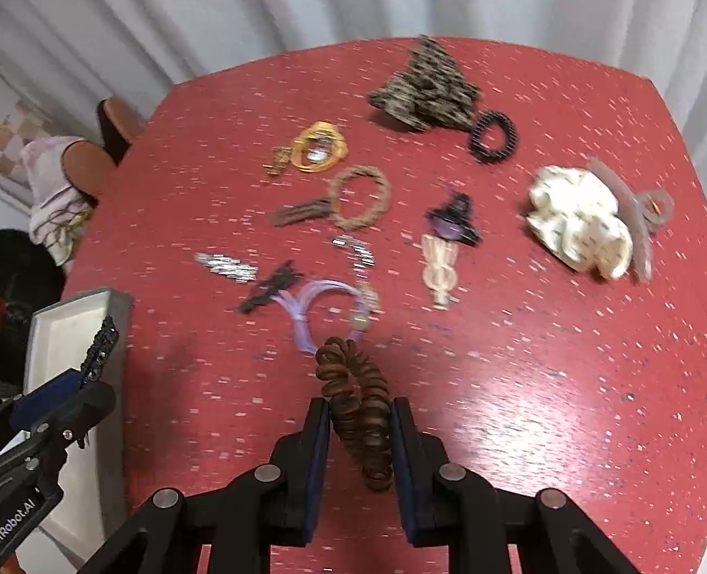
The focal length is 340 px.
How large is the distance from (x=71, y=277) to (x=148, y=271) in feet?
0.640

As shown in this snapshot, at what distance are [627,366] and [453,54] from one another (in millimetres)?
374

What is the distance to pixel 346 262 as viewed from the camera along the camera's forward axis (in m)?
0.250

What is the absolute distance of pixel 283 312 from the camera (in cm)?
24.8

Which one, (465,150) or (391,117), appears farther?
(391,117)

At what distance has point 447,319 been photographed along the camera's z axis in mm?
217

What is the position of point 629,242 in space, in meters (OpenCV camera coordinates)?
(0.188, -0.037, 0.175)

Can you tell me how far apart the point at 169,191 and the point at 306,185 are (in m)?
0.185

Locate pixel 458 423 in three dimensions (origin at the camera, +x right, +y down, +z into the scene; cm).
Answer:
(6.5, 8.3, 19.1)

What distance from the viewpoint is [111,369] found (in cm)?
25.5

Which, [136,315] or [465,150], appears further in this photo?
[136,315]

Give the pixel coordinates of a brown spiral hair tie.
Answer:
(357, 411)

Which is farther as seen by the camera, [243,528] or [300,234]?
[300,234]

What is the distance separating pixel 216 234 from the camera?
0.297m

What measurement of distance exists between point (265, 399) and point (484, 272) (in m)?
0.177

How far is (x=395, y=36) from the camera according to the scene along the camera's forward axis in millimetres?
395

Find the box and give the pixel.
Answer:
(63,329)

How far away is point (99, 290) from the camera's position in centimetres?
27.7

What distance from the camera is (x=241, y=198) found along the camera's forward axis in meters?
0.306
